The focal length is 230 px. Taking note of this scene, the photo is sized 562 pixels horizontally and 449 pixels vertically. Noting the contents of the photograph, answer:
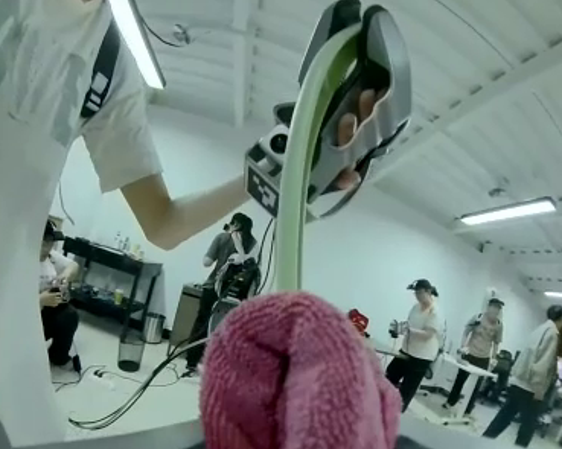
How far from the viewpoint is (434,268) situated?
3.171m

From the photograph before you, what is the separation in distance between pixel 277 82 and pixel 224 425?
9.215 feet

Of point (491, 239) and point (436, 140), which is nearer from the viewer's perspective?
point (436, 140)

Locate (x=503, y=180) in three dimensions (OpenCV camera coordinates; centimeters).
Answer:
(249.6, -69.2, 201.8)

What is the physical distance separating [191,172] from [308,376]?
324.1 centimetres

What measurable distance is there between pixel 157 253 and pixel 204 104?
2.001m

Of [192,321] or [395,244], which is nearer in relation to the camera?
[192,321]

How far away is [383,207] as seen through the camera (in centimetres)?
322.4

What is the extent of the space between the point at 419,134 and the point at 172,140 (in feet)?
9.751

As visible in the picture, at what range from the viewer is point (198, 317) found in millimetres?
2037

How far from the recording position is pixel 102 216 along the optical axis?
270.7 cm

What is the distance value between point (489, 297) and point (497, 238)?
1138 millimetres

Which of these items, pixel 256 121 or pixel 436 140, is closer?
pixel 436 140

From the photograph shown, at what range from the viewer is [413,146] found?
7.344 ft

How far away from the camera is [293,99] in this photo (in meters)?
2.549

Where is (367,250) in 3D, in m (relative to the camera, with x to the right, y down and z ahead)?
(1.207, 0.328, 3.055)

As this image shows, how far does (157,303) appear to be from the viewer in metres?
2.614

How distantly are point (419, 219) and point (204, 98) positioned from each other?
11.404 ft

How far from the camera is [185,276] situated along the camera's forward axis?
2.705m

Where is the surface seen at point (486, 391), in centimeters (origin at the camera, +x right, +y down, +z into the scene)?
(391.9, 292.8, 251.3)

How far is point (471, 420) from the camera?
1676mm
